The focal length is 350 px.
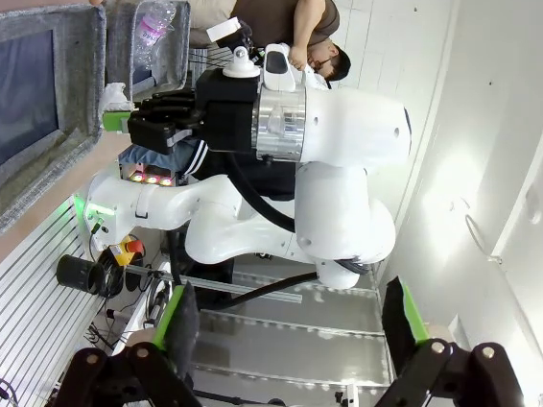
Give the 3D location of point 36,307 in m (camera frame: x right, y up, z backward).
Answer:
(-0.534, -0.239, -0.642)

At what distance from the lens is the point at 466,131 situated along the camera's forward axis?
2438mm

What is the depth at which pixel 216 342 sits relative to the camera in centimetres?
306.6

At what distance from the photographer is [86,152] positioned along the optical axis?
462mm

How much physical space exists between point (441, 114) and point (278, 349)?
2.66 meters

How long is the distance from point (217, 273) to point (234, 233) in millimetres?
2304

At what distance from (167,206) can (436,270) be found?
260.2 cm

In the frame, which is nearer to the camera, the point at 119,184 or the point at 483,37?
the point at 119,184

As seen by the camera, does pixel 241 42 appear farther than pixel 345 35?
No

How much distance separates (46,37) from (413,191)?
3621 millimetres

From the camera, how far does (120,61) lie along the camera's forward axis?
20.45 inches

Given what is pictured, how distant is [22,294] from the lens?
59.2 cm

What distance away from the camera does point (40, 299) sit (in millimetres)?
659

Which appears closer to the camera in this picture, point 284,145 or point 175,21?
point 284,145

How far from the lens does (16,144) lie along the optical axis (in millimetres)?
379

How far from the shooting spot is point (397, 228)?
3.82 metres

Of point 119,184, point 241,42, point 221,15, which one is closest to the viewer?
point 241,42

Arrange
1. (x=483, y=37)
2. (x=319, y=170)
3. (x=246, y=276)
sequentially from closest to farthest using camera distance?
(x=319, y=170)
(x=483, y=37)
(x=246, y=276)

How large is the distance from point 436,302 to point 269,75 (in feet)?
9.35

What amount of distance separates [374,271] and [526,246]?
2583 mm

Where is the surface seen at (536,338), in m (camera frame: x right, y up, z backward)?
(1.406, -0.720, -1.359)

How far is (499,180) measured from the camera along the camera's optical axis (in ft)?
6.35

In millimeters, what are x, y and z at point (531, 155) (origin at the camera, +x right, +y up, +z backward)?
(1510, 275, -1606)
